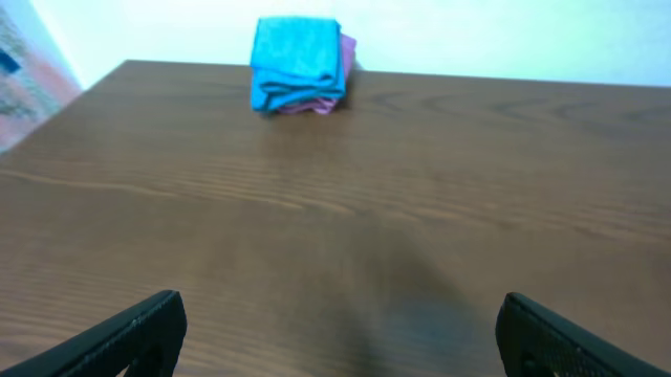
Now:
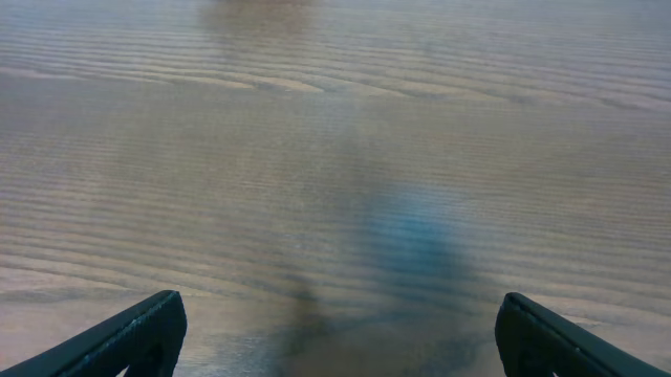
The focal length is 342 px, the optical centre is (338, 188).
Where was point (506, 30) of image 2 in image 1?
[500, 164]
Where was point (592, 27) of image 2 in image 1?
[569, 162]
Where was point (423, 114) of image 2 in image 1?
[432, 236]
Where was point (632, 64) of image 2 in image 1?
[600, 196]
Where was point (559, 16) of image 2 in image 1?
[542, 151]
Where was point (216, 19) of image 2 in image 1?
[276, 148]
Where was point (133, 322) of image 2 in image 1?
on the gripper
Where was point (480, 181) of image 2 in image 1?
[475, 294]
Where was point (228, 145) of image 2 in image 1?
[286, 255]
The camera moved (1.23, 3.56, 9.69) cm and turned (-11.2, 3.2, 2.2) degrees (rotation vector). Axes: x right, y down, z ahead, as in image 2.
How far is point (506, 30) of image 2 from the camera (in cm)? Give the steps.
Match in image 1: (500, 164)
Lens distortion: small
Without the rotation = (500, 164) rotated by (11.2, -3.2, -2.2) degrees = (480, 90)
Shift in y = 90 - 30 = 60 px
Pixels from centre = 90 - 188 = -98 px
Depth = (focal length * move down - pixels from centre * move ahead) / shift = (342 * 3.56 - (-98) * 9.69) / 60 = (1217.52 - (-949.62)) / 60 = 2167.14 / 60 = 36.1 cm
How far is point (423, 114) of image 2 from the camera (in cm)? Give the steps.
Match in image 1: (432, 236)
Lens distortion: small
Without the rotation = (432, 236) rotated by (11.2, -3.2, -2.2) degrees = (412, 165)
Shift in y = 165 - 114 = 51 px
Pixels from centre = 165 - 188 = -23 px
Depth = (focal length * move down - pixels from centre * move ahead) / shift = (342 * 3.56 - (-23) * 9.69) / 51 = (1217.52 - (-222.87)) / 51 = 1440.39 / 51 = 28.2 cm
